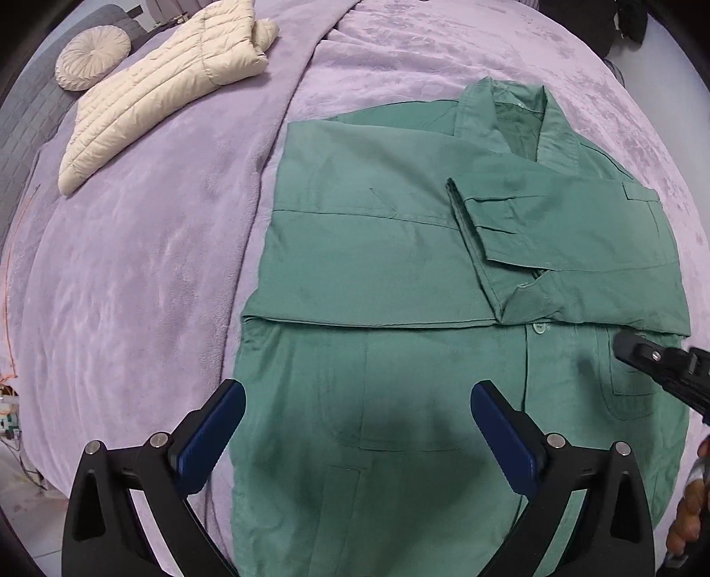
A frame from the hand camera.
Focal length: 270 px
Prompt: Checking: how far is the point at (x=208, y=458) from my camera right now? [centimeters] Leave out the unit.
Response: 7.5

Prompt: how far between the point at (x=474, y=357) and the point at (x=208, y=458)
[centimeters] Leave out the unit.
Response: 17.3

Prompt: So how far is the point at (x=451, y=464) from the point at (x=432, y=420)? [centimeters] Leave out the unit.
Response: 3.6

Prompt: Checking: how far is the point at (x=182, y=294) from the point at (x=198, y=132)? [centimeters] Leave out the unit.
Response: 19.3

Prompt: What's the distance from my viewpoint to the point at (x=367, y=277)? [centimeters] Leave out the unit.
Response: 19.8

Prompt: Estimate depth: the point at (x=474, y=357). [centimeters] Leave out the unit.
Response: 18.2

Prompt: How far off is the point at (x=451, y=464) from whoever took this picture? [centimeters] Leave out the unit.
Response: 15.7

